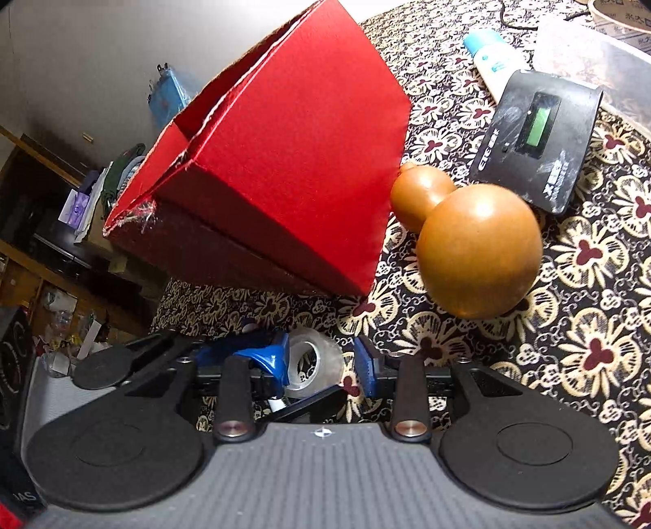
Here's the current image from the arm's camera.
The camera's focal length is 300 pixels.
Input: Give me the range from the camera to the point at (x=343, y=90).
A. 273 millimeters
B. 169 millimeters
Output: B.
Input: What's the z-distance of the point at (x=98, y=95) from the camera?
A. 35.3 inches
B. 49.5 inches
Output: A.
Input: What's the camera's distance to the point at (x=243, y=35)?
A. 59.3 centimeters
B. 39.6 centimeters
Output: A.
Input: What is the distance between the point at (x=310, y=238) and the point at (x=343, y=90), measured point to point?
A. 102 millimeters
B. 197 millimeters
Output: A.
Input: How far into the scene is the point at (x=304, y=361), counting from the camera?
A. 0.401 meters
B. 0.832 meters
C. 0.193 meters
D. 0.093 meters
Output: C.
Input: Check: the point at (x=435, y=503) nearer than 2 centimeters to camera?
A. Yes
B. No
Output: B.
